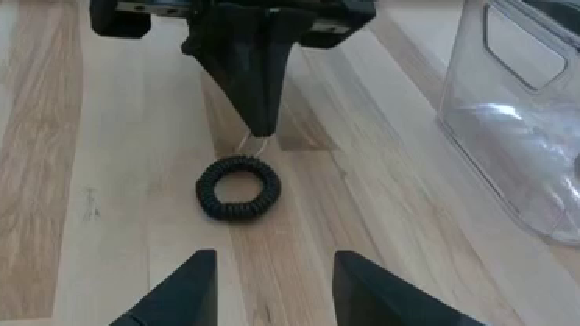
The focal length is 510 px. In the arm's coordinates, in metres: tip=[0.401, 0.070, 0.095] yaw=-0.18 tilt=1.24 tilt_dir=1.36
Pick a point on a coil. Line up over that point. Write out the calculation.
Coil: at (240, 191)
Going straight down, the gripper lands: below the picture
Offset right in the picture ≈ 0.004 m
Offset up in the picture ≈ 0.153 m
Picture right, in the arm's axes = (cos(yaw), sin(yaw)) = (cos(-0.18), sin(-0.18)) = (0.984, -0.179)
Picture up, in the arm's axes = (-sin(yaw), cos(yaw)) = (0.179, 0.984)
Move = offset right × picture right + offset up × picture up = 0.004 × (0.984, -0.179) + 0.153 × (0.179, 0.984) = (0.031, 0.150) m
Goal = tip + move = (0.401, 0.070) + (0.031, 0.150) = (0.432, 0.220) m
Distance to move = √(0.031² + 0.150²) = 0.153 m
Lined up to begin with (within 0.02 m)? 0.153 ≥ 0.02, so no
